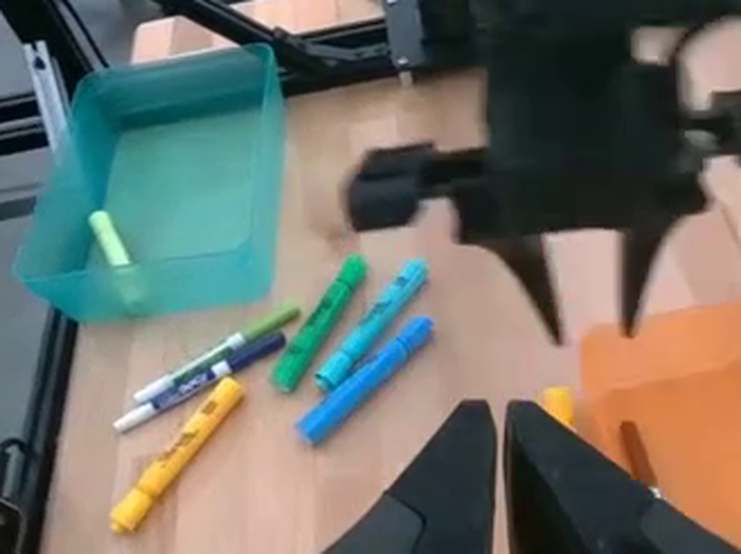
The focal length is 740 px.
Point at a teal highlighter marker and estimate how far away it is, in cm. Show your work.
Pixel: (411, 280)
Endpoints: (320, 388), (425, 261)
Size in pixels = sqrt((425 - 320)^2 + (388 - 261)^2) = 165 px
True size: about 12.6 cm
Distance = focal length * true size / size in pixels = 740 * 12.6 / 165 = 56.5 cm
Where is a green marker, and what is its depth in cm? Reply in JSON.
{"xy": [300, 352], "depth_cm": 52.8}
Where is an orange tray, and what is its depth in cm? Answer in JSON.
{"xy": [706, 379], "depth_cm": 48.7}
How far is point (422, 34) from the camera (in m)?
0.70
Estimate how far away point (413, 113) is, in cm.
68.5
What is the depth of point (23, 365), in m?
1.68
